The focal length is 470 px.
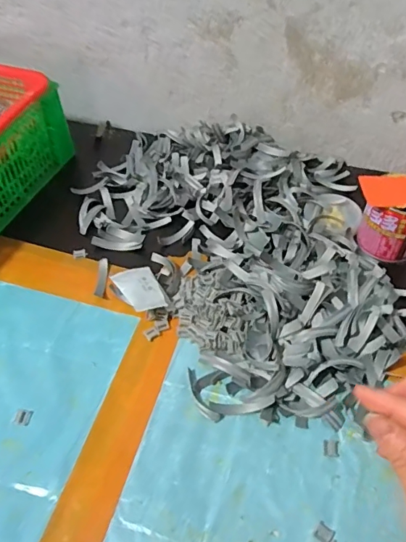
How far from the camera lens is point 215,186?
556mm

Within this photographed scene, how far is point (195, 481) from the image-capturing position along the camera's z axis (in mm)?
351

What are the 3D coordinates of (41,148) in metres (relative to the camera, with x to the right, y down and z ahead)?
(-0.198, -0.151, 0.582)

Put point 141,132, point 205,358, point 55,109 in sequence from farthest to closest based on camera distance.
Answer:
1. point 141,132
2. point 55,109
3. point 205,358

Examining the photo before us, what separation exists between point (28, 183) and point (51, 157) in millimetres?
53

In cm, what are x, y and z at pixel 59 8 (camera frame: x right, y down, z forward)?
(-17.8, -32.7, 58.9)

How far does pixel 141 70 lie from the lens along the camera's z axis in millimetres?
613

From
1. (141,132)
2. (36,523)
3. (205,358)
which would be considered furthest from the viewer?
(141,132)

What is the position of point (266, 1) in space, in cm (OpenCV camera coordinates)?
(6.9, -29.3, 50.8)

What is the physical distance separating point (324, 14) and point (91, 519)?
52.5cm

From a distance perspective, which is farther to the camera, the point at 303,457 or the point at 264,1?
the point at 264,1

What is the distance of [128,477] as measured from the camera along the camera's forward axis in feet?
1.158

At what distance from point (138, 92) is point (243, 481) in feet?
1.657

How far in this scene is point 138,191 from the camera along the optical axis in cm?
56.8

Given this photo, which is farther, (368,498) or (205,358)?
(205,358)

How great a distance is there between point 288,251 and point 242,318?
102mm

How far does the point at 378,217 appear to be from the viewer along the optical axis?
467 millimetres

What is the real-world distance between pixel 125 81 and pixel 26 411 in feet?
1.460

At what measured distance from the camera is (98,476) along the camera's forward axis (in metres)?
0.352

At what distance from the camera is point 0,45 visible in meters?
0.652

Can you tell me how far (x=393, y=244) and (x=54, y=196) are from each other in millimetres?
439

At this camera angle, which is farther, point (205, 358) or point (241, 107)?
point (241, 107)

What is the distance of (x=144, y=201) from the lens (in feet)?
1.845
